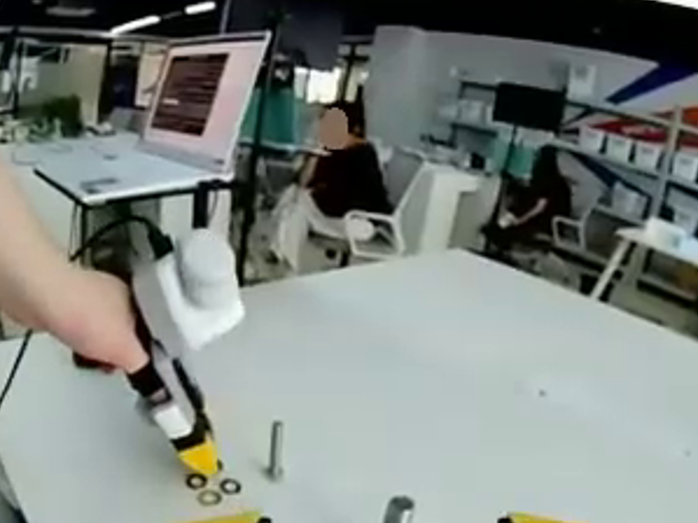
Depth to the point at column 568, row 115, please. (Unit: centimeters) Round it. Don't use digits.
five hundred seven centimetres

Depth to the point at column 472, row 356, please. (Unit: centimeters) Round it. Don't use digits.
seventy centimetres

Depth to the point at column 246, row 423, please. (Unit: centimeters) Round it. Don't use digits.
forty-six centimetres

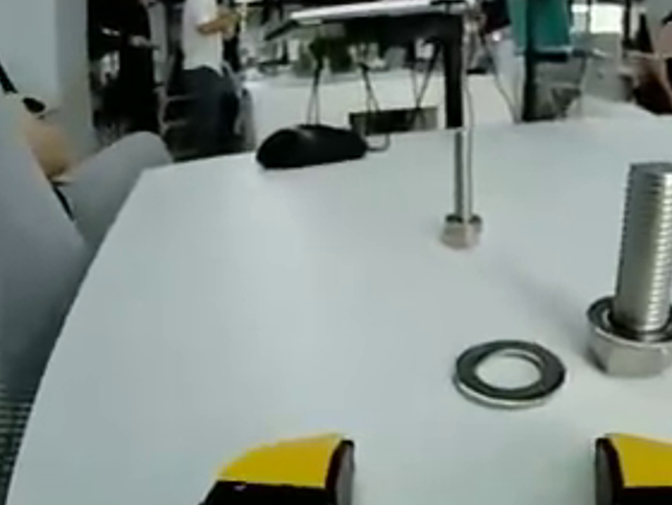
Depth to the point at column 481, row 386, please. (Unit: centimeters) Round it. Don't use digits.
fourteen centimetres

Depth to the point at column 51, row 240, please. (Unit: centimeters) Round it. Don't use digits.
twenty-eight centimetres

Depth to the point at column 225, row 484, please. (Unit: centimeters) Round it. Don't use digits.
nine centimetres

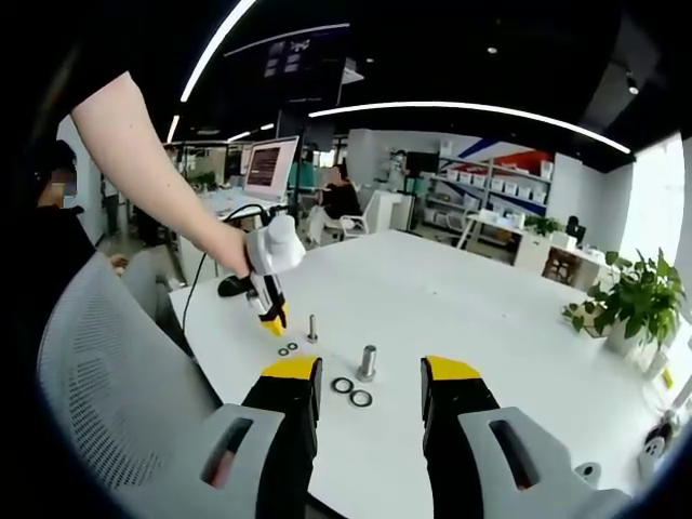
Depth to the point at column 242, row 238, please. (Unit: centimeters) Round it. Don't use digits.
thirty centimetres

Depth to the point at column 375, row 218, please. (Unit: centimeters) Round it. Don't use digits.
three hundred sixty-one centimetres

Depth to the point at column 441, row 344, please. (Unit: centimeters) Round it. Don't use digits.
forty-three centimetres

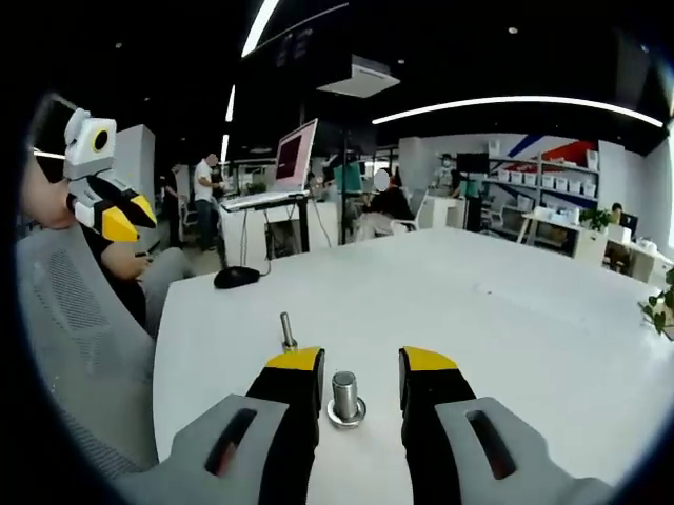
Depth to the point at column 214, row 240, please. (Unit: centimeters) Round it. Don't use digits.
three hundred two centimetres

Depth to the point at column 417, row 200, please. (Unit: centimeters) Round it. Don't use digits.
two hundred thirty-eight centimetres

Depth to the point at column 353, row 398, please. (Unit: centimeters) Round it. Don't use digits.
fifteen centimetres

